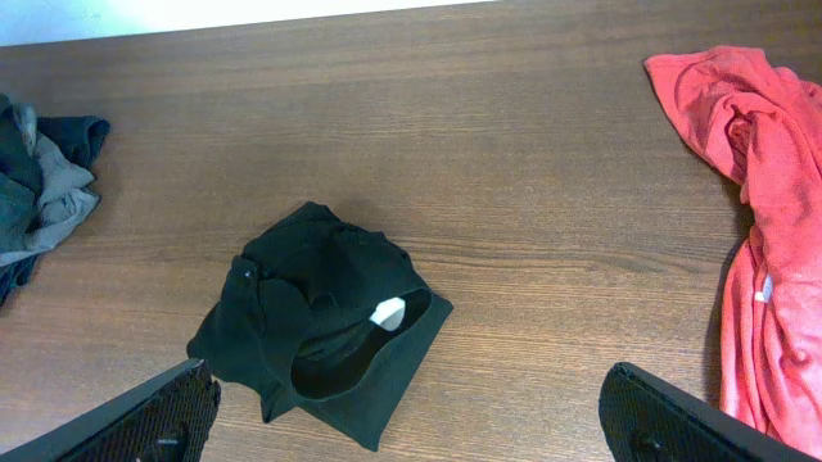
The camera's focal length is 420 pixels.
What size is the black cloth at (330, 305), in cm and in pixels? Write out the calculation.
Real size ≈ 20.0 cm
Edges: (268, 422), (370, 233)
Size in pixels = √((370 - 268)² + (422 - 233)²) = 215 px
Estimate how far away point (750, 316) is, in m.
0.350
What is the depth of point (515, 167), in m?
0.474
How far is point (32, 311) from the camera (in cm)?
49.2
